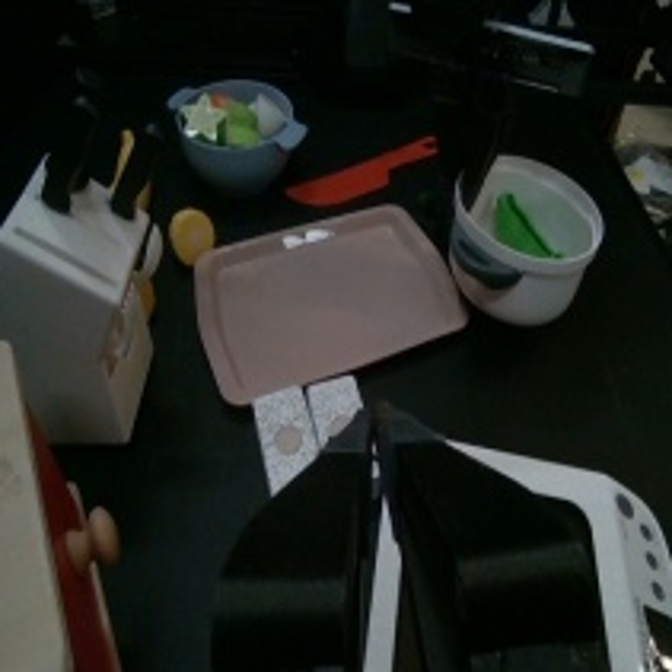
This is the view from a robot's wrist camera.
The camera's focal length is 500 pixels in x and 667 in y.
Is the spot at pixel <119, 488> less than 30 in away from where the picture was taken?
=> Yes
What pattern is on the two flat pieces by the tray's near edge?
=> Grey and white speckles
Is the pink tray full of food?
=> No, it isn't.
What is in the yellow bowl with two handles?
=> The bowl is blue-grey; it holds colourful pieces, including a star shape.
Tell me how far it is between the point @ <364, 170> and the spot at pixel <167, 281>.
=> 9.6 in
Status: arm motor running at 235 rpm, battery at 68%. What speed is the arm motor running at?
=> 235 rpm
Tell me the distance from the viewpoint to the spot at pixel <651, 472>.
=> 13.7 in
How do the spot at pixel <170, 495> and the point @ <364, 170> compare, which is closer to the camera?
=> The spot at pixel <170, 495>
